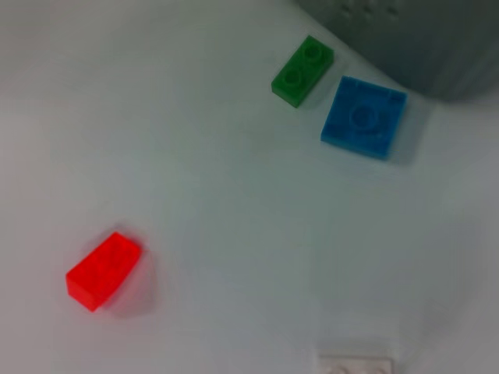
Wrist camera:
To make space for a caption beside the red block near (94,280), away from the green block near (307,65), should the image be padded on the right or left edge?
Left.

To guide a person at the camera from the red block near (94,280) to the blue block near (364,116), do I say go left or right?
Right.

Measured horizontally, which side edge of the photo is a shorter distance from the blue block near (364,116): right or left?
Right.

